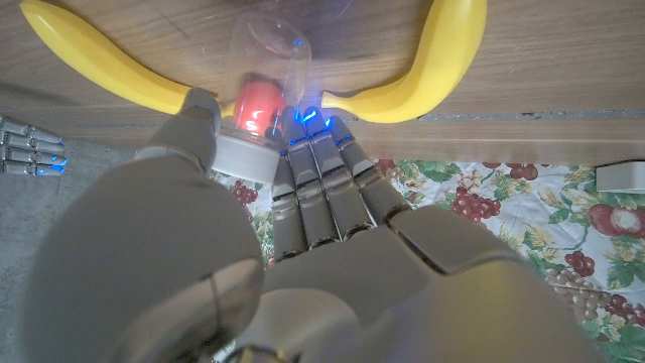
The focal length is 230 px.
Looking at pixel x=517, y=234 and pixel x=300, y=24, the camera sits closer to pixel x=300, y=24.
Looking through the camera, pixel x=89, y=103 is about 36.5 cm away.
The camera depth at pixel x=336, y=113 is 29.5 cm.
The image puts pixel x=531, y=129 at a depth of 29.4 cm.
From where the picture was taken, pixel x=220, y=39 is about 17.9 cm away.
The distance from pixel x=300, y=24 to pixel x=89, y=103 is 41.5 cm.
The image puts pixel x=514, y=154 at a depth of 41.4 cm.
